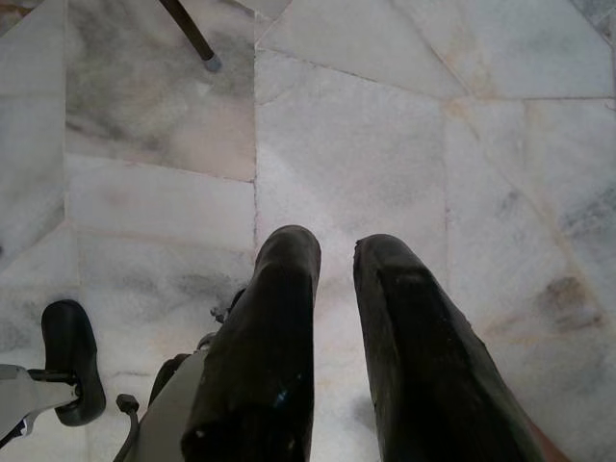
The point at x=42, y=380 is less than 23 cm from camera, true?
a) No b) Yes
a
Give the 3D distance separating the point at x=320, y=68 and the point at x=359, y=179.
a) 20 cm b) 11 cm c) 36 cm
a
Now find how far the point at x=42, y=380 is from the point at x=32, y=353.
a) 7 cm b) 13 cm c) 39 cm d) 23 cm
b
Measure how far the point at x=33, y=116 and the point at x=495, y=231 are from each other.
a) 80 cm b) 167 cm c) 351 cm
a
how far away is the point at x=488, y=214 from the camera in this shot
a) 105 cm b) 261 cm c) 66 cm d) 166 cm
c
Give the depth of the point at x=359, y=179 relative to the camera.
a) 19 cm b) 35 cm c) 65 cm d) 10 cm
c
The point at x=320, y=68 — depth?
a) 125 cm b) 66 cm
b
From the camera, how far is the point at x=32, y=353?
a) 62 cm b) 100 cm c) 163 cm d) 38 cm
a
